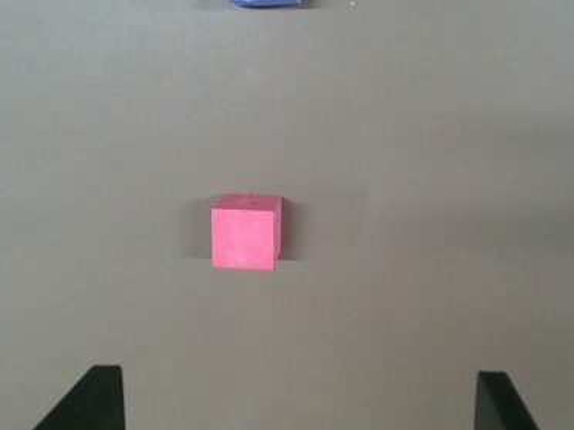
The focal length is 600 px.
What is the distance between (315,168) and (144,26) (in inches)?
8.69

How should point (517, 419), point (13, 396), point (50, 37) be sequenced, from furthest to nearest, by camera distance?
1. point (13, 396)
2. point (50, 37)
3. point (517, 419)

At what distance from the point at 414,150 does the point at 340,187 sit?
8.5 cm

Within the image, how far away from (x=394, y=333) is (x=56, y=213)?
384mm

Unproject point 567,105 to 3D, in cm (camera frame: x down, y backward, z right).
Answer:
(-11.0, -57.1, 28.0)

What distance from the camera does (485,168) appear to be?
0.596 meters

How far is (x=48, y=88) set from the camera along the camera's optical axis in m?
0.620

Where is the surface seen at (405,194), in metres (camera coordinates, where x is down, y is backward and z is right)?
(-0.021, -0.612, 0.123)

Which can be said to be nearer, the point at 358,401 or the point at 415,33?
the point at 415,33

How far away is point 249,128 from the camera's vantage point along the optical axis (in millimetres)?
610

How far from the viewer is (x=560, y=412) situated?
0.658 metres

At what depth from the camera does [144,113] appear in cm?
61.7

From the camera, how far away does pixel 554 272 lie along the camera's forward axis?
0.617m

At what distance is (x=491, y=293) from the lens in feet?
2.067

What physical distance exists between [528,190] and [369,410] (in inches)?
11.88

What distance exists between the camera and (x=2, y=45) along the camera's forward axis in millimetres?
613

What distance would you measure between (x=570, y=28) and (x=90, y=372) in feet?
1.819

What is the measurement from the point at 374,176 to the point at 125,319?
31.5 cm

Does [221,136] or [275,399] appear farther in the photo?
[275,399]

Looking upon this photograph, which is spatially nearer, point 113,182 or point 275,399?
point 113,182

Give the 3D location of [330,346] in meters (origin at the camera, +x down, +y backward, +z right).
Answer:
(0.143, -0.665, 0.049)

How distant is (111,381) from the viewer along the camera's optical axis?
152 millimetres

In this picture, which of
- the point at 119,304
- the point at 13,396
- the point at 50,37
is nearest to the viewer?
the point at 50,37
